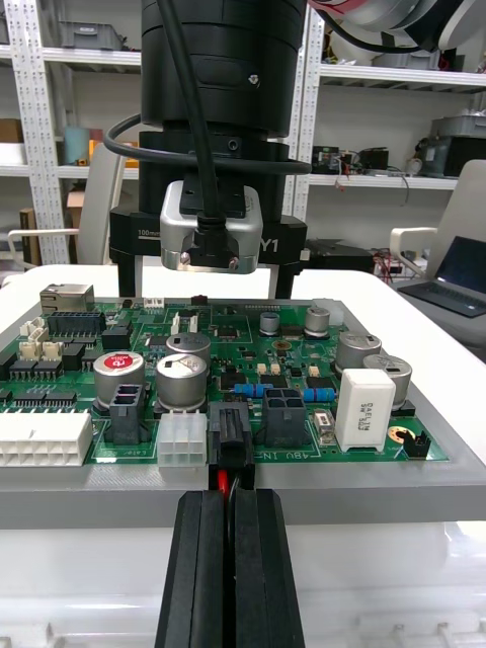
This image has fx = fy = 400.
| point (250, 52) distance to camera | 179 mm |
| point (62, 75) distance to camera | 2323 mm |
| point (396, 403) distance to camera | 142 mm |
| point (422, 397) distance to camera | 152 mm |
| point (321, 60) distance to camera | 2216 mm |
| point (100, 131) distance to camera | 2508 mm |
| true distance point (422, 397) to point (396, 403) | 17 mm |
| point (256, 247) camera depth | 150 mm |
